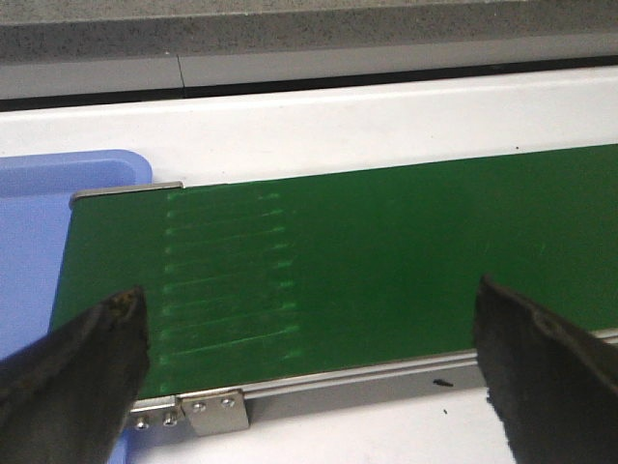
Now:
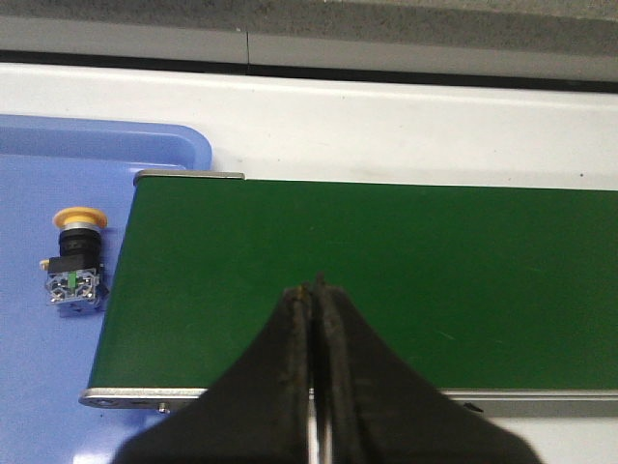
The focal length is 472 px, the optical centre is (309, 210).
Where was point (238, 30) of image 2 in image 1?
[167, 54]
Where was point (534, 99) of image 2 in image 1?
[462, 85]
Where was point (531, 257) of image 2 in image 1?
[471, 219]
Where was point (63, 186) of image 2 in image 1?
[3, 225]
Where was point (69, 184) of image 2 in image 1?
[9, 222]
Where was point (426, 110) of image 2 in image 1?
[362, 109]
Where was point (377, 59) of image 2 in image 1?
[308, 67]
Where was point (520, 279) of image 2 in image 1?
[464, 241]
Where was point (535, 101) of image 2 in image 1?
[463, 87]
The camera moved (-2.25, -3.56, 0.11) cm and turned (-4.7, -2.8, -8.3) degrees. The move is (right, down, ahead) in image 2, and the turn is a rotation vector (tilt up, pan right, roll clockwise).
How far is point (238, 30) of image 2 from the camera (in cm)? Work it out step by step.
In image 1: (167, 54)
Lens distortion: small
With the camera's turn undone = (167, 54) rotated by (4.7, 2.8, 8.3) degrees = (215, -6)
Disparity in y = -6 − 30 = -36 px
Pixels from centre = -6 − 210 = -216 px
Depth = (focal length × move down − pixels from centre × move ahead) ÷ disparity = (472 × (-3.56) − (-216) × 0.11) ÷ (-36) = (-1680.32 − (-23.76)) ÷ (-36) = -1656.56 ÷ (-36) = 46.0 cm
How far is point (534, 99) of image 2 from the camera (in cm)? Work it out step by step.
In image 1: (462, 85)
Lens distortion: small
With the camera's turn undone = (462, 85) rotated by (4.7, 2.8, 8.3) degrees = (512, 66)
Disparity in y = 66 − 99 = -33 px
Pixels from centre = 66 − 210 = -144 px
Depth = (focal length × move down − pixels from centre × move ahead) ÷ disparity = (472 × (-3.56) − (-144) × 0.11) ÷ (-33) = (-1680.32 − (-15.84)) ÷ (-33) = -1664.48 ÷ (-33) = 50.4 cm
